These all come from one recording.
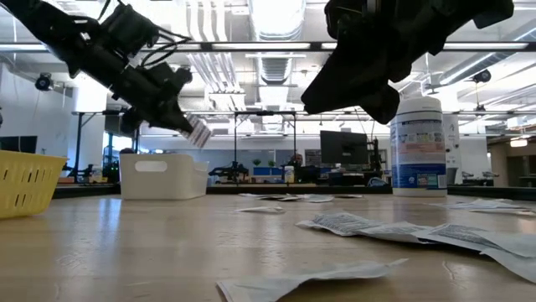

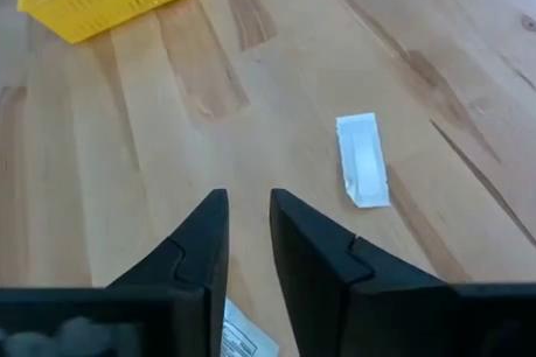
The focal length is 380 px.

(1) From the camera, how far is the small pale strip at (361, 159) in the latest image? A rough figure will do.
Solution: 215 mm
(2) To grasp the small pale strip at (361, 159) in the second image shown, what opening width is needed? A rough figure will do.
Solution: 23 mm
